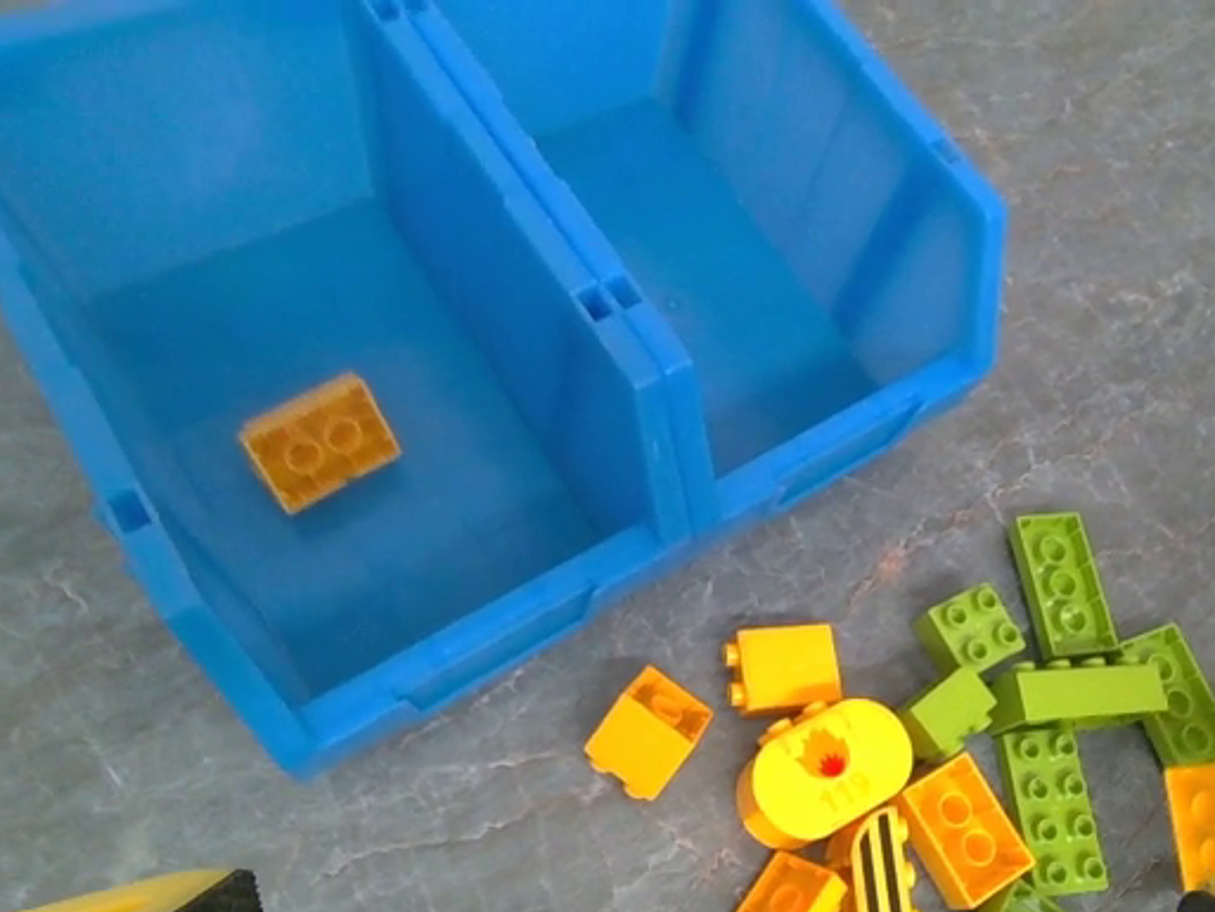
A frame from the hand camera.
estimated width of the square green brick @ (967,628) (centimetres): 3.7
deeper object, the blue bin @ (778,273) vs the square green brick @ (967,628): blue bin
